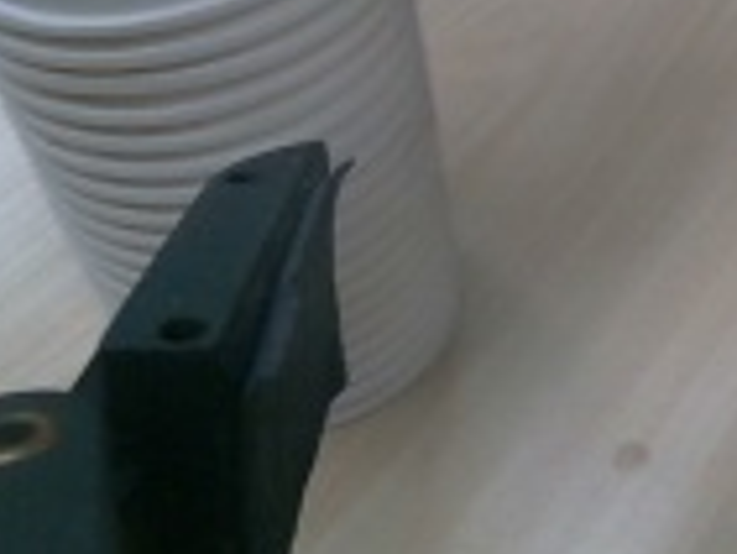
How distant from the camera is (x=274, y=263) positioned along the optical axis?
3.45 inches

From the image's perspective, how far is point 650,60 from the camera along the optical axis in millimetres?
292

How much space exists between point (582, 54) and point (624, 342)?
9.7 cm

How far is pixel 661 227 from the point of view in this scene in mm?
253

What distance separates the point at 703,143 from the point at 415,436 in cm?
10.4

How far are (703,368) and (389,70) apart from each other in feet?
0.301

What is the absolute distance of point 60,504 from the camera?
2.56 inches

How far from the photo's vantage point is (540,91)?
29.0 cm

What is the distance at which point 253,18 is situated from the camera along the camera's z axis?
0.162 m

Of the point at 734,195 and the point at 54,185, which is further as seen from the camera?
the point at 734,195

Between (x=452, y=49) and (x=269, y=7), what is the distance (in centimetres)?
15.2

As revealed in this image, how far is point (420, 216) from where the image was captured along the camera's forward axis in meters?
0.213

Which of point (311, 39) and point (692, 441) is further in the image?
point (692, 441)

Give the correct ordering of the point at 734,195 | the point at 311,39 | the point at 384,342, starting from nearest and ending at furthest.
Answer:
the point at 311,39 < the point at 384,342 < the point at 734,195

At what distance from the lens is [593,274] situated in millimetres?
247

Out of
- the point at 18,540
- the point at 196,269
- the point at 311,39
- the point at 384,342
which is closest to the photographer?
the point at 18,540

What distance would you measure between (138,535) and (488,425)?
0.153 meters

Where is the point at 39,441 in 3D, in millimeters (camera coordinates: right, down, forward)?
(-19, 9, 71)

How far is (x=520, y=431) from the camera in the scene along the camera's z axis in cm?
22.4

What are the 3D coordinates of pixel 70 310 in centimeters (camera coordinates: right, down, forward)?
(-6.6, 0.7, 26.4)

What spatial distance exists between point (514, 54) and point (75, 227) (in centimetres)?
14.2

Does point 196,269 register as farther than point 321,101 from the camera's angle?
No

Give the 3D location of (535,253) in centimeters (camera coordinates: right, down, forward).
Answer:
(3.8, -0.6, 25.4)
